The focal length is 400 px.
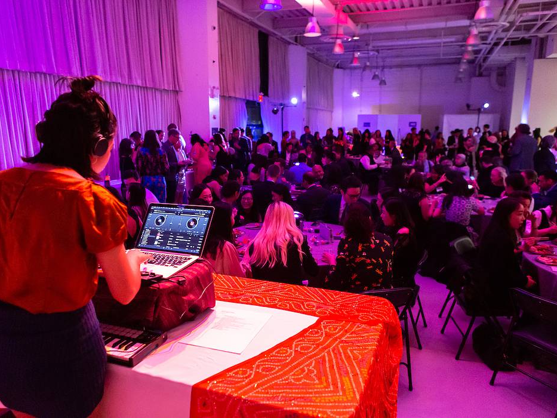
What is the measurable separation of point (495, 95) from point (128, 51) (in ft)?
59.2

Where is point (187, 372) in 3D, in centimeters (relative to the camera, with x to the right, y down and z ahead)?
(-29, 52, 127)

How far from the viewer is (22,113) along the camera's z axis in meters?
6.02

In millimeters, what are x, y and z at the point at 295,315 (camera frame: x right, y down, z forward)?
(68, 435, 1649)

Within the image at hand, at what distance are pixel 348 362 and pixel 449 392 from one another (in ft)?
6.73

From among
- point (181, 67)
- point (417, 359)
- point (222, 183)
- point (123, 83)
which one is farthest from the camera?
point (181, 67)

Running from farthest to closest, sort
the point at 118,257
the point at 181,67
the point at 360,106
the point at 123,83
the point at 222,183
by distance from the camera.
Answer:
the point at 360,106, the point at 181,67, the point at 123,83, the point at 222,183, the point at 118,257

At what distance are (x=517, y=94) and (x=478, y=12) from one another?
37.2 feet

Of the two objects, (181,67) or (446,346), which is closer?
(446,346)

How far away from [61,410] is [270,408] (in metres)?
0.61

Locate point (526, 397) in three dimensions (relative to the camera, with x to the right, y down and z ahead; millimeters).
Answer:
(1741, 1324, 2864)

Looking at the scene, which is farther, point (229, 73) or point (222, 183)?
point (229, 73)

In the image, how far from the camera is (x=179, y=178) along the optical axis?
719cm

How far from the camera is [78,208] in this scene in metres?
1.05

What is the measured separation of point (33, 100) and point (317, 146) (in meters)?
6.78

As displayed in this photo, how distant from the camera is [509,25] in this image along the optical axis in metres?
12.0

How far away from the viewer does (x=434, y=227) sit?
470cm

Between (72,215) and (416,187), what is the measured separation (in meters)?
4.46

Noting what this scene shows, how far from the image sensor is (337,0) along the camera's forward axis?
10.1 metres

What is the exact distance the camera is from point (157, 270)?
4.89 feet

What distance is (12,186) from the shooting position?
108cm

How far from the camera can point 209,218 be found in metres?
1.74

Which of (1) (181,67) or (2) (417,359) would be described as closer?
(2) (417,359)
